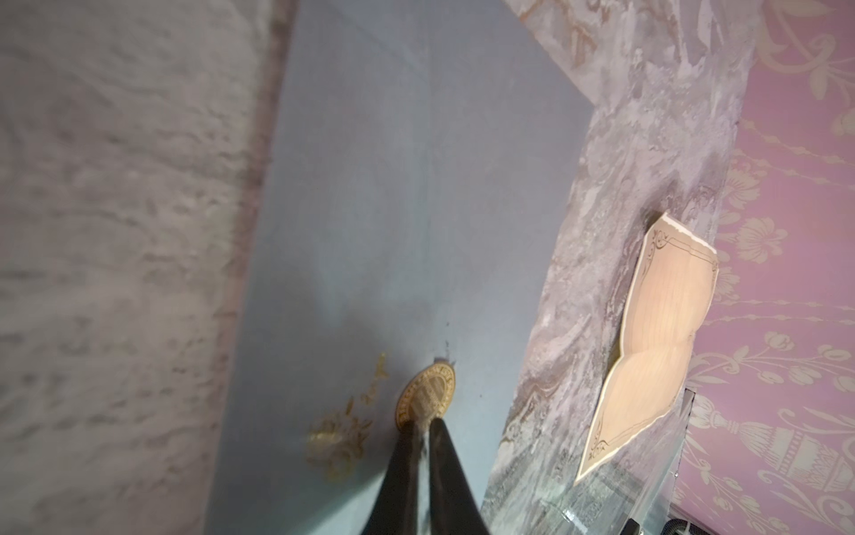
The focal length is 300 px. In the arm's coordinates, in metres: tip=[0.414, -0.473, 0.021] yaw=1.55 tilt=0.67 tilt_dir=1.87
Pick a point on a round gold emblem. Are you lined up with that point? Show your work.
Round gold emblem: pixel (425, 398)
Where the gripper would land if lowered straight down: (416, 423)
Offset right in the picture: about 0.003 m
Offset up in the picture: about 0.008 m
Picture right, in the arm's axes = (cos(yaw), sin(yaw)) = (cos(1.55), sin(1.55)) = (0.021, 1.000)
Picture up, in the arm's axes = (-sin(yaw), cos(yaw)) = (-1.000, 0.021)
Move = offset right * picture right + offset up * picture up = 0.003 * (0.021, 1.000) + 0.008 * (-1.000, 0.021) = (-0.008, 0.003) m
New position = tip + move = (0.414, -0.473) + (-0.008, 0.003) = (0.406, -0.470) m
Length of the move = sqrt((-0.008)^2 + 0.003^2) = 0.009 m
Lined up (within 0.02 m)? 0.009 < 0.02, so yes
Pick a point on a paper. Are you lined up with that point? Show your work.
Paper: pixel (669, 299)
Where the gripper would land if lowered straight down: (416, 423)
Offset right in the picture: about 0.247 m
Offset up in the picture: about -0.020 m, ignoring height (the point only appears above the landing spot because of the viewpoint)
Picture right, in the arm's axes = (cos(yaw), sin(yaw)) = (cos(1.55), sin(1.55)) = (0.021, 1.000)
Picture up, in the arm's axes = (-sin(yaw), cos(yaw)) = (-1.000, 0.021)
Move = offset right * picture right + offset up * picture up = 0.247 * (0.021, 1.000) + (-0.020) * (-1.000, 0.021) = (0.025, 0.247) m
New position = tip + move = (0.414, -0.473) + (0.025, 0.247) = (0.439, -0.226) m
Length of the move = sqrt(0.025^2 + 0.247^2) = 0.248 m
Lined up (within 0.02 m)? 0.248 >= 0.02, so no
